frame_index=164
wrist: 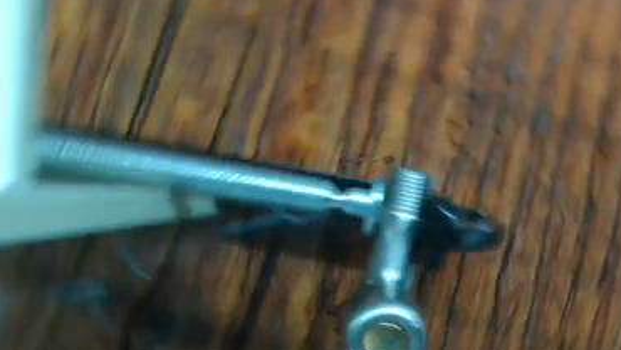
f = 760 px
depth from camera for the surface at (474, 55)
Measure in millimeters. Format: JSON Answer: {"answer_mm": 421}
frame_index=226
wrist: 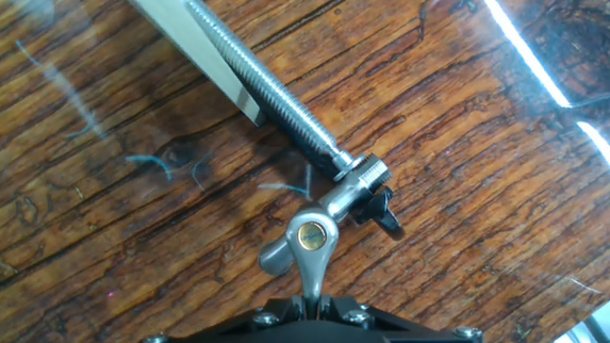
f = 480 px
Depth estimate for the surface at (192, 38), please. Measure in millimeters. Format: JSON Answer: {"answer_mm": 198}
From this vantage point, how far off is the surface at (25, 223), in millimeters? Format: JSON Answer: {"answer_mm": 427}
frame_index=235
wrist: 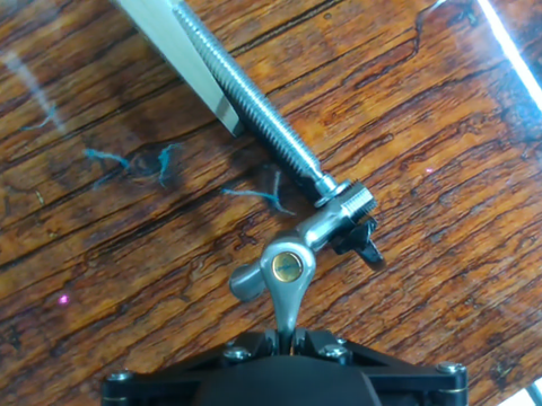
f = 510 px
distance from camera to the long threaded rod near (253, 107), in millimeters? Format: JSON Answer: {"answer_mm": 289}
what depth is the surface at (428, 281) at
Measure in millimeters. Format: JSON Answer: {"answer_mm": 409}
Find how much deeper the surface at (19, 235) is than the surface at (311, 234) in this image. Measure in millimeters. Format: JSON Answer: {"answer_mm": 151}
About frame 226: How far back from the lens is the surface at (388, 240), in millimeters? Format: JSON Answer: {"answer_mm": 413}
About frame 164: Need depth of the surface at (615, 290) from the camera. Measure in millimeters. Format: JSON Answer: {"answer_mm": 411}
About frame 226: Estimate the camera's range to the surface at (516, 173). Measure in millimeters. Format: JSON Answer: {"answer_mm": 411}
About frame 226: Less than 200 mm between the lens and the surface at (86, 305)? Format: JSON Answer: {"answer": false}
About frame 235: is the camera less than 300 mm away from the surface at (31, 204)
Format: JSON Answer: {"answer": false}
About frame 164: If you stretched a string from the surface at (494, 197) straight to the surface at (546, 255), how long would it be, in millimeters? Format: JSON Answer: {"answer_mm": 44}
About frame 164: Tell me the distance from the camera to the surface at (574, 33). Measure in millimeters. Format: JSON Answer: {"answer_mm": 417}
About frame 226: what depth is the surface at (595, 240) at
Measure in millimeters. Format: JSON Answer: {"answer_mm": 405}
